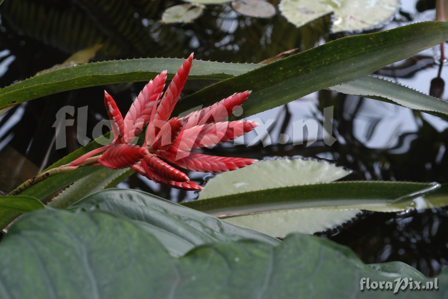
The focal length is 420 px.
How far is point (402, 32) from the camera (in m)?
0.46
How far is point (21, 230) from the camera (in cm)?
29.9
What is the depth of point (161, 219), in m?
0.39
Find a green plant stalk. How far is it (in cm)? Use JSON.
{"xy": [26, 186], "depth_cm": 40.7}
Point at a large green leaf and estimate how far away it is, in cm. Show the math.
Position in the image: (168, 220)
Edges: (77, 202), (278, 242)
Span in the image = √((278 − 77)² + (242 − 202)²) = 205 px
True span ≈ 19.6 cm
Distance from the camera = focal length × true span / span in the image = 420 × 19.6 / 205 = 40.2 cm
